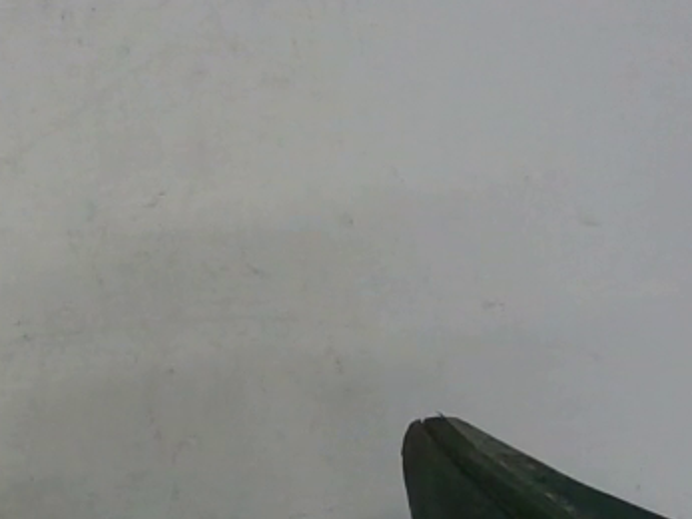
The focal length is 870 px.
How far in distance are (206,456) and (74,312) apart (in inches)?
1.93

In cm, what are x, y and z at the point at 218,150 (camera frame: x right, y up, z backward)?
(-3.6, 3.1, -24.6)

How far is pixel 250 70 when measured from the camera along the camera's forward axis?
0.859 ft

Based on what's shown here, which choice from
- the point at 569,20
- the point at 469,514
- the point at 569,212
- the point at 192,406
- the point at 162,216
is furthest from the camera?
the point at 569,20

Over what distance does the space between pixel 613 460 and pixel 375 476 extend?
67 millimetres

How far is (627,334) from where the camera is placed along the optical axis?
0.264 meters

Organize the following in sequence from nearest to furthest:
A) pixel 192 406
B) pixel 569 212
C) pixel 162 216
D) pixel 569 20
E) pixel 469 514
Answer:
pixel 469 514 → pixel 192 406 → pixel 162 216 → pixel 569 212 → pixel 569 20

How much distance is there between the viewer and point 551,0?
0.315m

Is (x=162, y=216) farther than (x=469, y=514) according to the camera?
Yes

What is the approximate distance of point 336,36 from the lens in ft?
0.913

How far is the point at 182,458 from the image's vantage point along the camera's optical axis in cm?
20.4

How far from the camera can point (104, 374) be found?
207 mm

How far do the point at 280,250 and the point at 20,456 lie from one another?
8.9cm

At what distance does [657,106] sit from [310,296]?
14.3cm

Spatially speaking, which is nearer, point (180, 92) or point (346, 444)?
point (346, 444)

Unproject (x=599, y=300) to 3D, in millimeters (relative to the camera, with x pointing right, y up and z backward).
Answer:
(71, -12, -266)

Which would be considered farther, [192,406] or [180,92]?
[180,92]

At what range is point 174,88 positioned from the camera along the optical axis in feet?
0.822

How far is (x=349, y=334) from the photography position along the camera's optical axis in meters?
0.234

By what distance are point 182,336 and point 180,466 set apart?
34 millimetres

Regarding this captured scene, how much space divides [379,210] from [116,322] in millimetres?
84

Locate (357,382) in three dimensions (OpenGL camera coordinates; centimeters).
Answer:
(0.2, -3.2, -22.9)

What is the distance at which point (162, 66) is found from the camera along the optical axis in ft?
0.828
